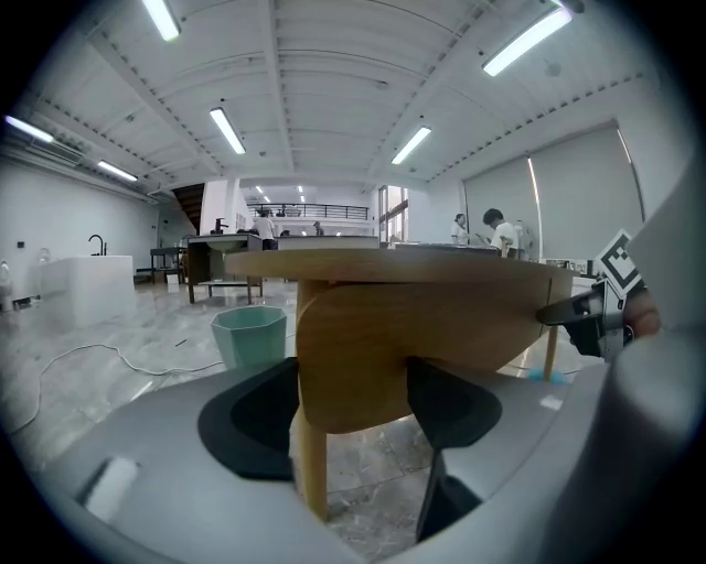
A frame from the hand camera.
Operator: How much farther into the scene does the spot at pixel 201,296 lie than the spot at pixel 293,260 (meters)? No need to be exact.
Robot: 1.7
Operator: How far is the spot at pixel 383,214 from where the picture was taken (meters)? No need to be exact.
Robot: 6.5
Operator: Find the distance between the spot at pixel 250,144 and the spot at pixel 424,145. I need it in meters. No need to be exact.
Robot: 3.6
Operator: How far is the spot at pixel 474,209 located from the spot at pixel 383,214 (meters)? No need to be exact.
Robot: 3.8
Operator: Which is nearer to the camera, would you say: the spot at pixel 444,212 or the spot at pixel 424,145?
Robot: spot at pixel 424,145
Operator: how far apart the spot at pixel 201,296 and the spot at pixel 444,212
I need it in meters. No need to be exact.
Robot: 5.4
Operator: Is the spot at pixel 474,209 more in the foreground than the spot at pixel 250,144?
Robot: No.
